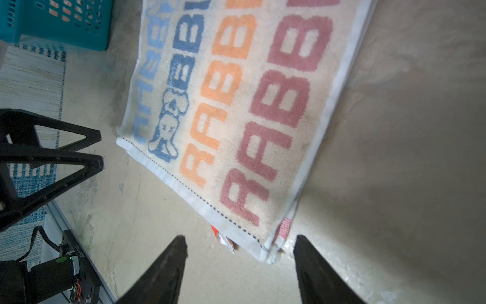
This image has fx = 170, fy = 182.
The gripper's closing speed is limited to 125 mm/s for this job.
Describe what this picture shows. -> A pale cloth with colourful repeated lettering lies on a plain surface, with dark gripper fingers at the bottom edge, another black claw-like object at the left and a teal basket in the top left corner.
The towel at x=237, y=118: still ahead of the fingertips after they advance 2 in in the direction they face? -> yep
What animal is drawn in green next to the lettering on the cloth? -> The animal drawing is blue, not green.
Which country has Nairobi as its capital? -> Kenya
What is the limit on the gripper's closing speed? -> 125 mm/s
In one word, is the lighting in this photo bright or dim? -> Dim
